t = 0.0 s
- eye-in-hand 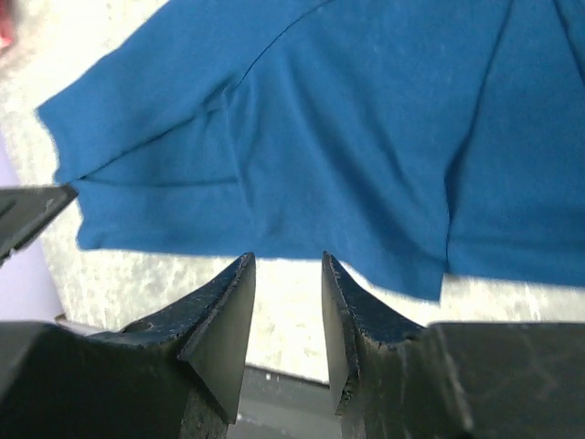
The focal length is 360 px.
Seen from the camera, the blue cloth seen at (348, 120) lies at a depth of 226 mm.
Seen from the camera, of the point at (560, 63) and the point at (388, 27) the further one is the point at (388, 27).
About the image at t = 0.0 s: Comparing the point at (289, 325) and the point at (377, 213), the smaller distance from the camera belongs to the point at (377, 213).
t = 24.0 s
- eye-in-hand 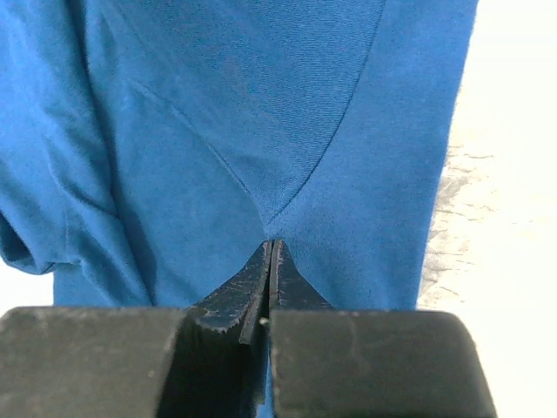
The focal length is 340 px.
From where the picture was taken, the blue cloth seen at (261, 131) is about 185 mm away.
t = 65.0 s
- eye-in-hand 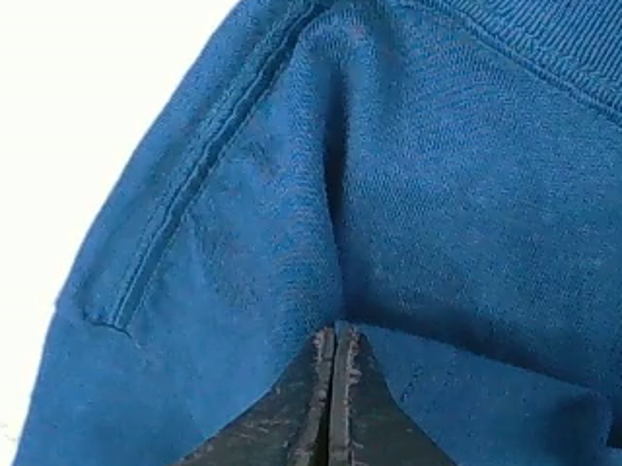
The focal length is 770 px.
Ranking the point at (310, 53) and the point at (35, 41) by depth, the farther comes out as the point at (35, 41).
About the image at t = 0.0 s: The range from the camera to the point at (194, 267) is 387 mm.
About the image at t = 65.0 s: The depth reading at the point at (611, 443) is 158 mm.
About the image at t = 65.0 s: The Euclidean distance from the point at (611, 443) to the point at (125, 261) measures 117 mm.
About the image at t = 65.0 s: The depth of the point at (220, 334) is 173 mm.
